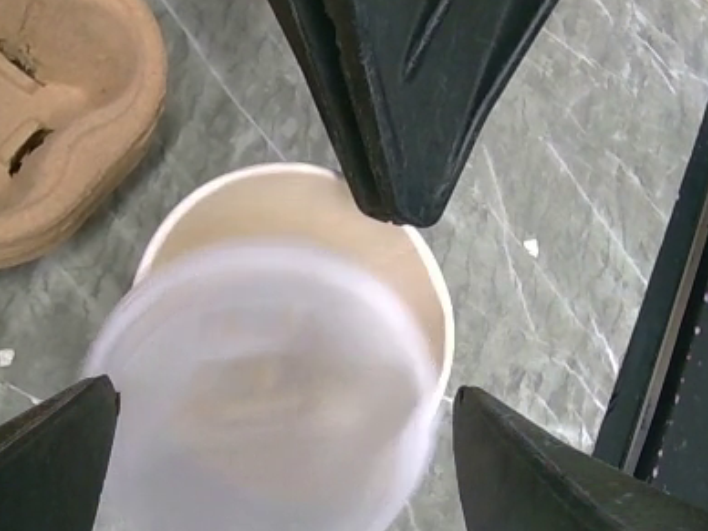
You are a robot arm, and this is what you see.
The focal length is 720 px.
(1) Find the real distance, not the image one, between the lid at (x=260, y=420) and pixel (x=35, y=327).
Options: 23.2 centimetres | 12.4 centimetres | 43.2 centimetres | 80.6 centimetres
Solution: 12.4 centimetres
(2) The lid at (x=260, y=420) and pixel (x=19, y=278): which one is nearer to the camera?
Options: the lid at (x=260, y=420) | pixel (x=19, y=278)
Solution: the lid at (x=260, y=420)
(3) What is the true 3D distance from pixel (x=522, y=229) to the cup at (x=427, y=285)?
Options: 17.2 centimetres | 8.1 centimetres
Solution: 17.2 centimetres
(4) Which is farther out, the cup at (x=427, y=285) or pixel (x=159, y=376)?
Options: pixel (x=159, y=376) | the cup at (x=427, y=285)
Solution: the cup at (x=427, y=285)
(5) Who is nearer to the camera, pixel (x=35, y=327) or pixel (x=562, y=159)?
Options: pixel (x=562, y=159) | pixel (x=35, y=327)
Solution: pixel (x=35, y=327)
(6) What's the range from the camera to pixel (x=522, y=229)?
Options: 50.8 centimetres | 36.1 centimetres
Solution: 36.1 centimetres
